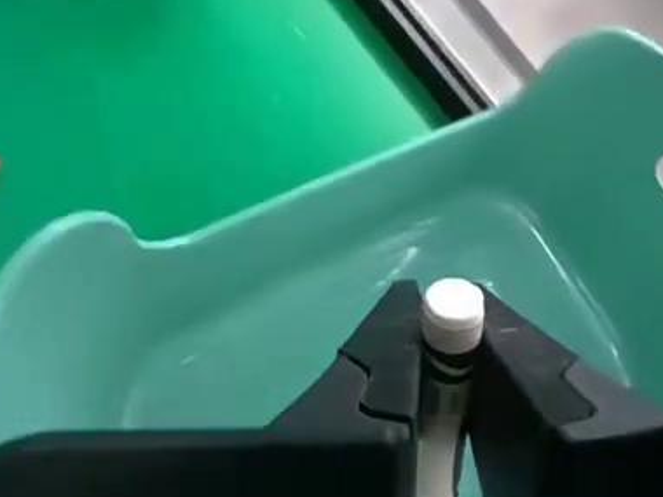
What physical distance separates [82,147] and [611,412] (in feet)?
0.858

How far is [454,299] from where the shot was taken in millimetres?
83

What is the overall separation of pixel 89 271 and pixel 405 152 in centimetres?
12.2

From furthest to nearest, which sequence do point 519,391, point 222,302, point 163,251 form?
point 222,302 → point 163,251 → point 519,391

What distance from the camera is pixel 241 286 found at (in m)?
0.245

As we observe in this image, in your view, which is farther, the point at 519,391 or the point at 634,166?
the point at 634,166

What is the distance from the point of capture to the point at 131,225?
262 millimetres

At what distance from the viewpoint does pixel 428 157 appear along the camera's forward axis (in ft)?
0.787

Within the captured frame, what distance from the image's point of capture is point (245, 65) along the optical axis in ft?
1.019

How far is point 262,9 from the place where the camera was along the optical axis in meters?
0.328

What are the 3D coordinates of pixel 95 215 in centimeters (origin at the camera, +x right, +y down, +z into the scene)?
(-5.7, -0.8, 14.6)

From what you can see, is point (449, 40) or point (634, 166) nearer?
point (634, 166)

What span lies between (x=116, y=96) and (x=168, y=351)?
127 mm

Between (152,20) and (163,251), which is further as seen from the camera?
(152,20)

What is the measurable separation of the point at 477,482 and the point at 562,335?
3.57 inches

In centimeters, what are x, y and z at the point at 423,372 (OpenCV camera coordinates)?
(1.4, 1.8, 8.5)

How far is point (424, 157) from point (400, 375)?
179 millimetres

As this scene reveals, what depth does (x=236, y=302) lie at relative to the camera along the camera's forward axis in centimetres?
25.1

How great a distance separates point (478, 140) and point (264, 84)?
0.123 m

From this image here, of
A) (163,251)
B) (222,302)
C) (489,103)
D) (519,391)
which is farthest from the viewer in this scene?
(489,103)

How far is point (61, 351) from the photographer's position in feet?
0.522

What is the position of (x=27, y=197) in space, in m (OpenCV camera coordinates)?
(-0.128, -0.022, 0.255)

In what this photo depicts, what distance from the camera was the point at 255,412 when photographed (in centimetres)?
24.3
